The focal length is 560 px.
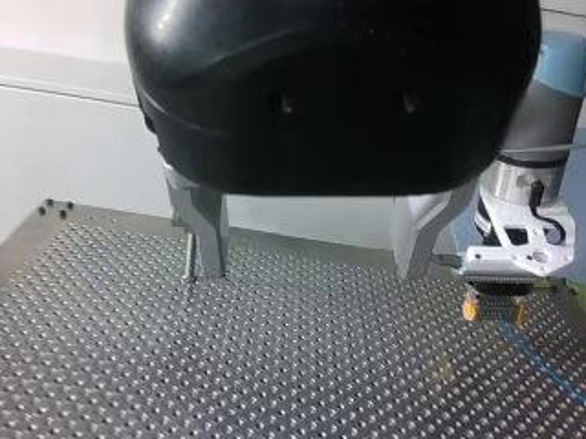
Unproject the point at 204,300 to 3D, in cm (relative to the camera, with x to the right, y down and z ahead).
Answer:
(-11.0, 10.1, 68.5)

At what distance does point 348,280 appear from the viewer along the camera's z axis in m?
0.78

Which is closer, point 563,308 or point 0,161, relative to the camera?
point 563,308

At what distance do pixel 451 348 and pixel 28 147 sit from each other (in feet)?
3.50

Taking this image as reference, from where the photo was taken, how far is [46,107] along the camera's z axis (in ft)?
4.09

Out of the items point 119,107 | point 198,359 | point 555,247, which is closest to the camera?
point 555,247

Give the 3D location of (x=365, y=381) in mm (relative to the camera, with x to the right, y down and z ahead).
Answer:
(78, 176, 603)

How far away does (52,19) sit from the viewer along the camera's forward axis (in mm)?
1365

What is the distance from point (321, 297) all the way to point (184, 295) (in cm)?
18.0

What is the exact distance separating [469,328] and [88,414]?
474mm

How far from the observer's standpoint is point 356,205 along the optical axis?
1373 mm

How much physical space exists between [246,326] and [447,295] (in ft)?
1.01

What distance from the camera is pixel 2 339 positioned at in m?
0.57

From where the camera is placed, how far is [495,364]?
666 millimetres

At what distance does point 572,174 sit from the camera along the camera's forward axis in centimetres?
114.7

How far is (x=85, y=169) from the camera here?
131.3 cm

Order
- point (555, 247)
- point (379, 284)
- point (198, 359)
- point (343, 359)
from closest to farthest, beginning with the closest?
point (555, 247) → point (198, 359) → point (343, 359) → point (379, 284)

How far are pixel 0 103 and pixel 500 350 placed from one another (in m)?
1.15

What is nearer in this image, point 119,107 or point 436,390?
point 436,390

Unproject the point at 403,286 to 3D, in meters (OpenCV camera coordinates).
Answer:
(0.157, 0.095, 0.792)

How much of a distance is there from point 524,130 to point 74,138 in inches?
41.47

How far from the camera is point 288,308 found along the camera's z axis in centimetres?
69.9

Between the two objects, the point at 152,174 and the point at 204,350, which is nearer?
the point at 204,350
